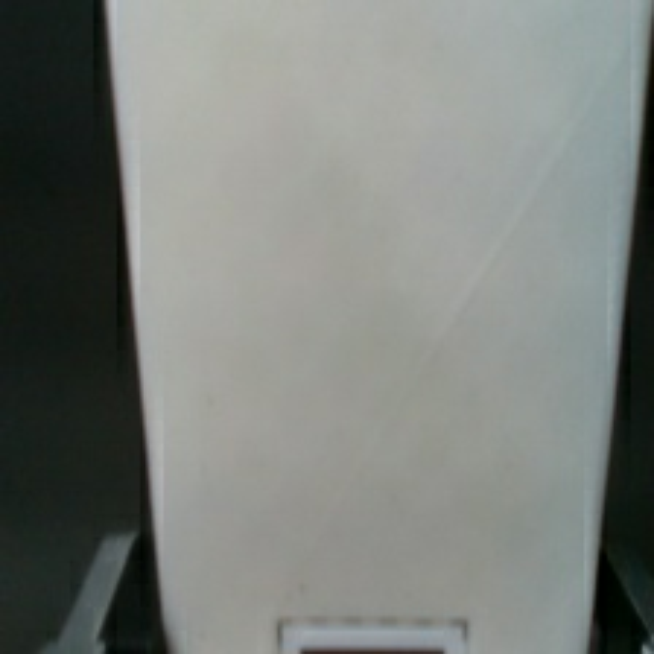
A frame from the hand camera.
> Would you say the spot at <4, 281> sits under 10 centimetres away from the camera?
No.
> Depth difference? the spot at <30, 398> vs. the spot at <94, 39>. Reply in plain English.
by 3.3 centimetres
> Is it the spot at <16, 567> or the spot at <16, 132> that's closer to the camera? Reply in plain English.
The spot at <16, 132> sits closer.
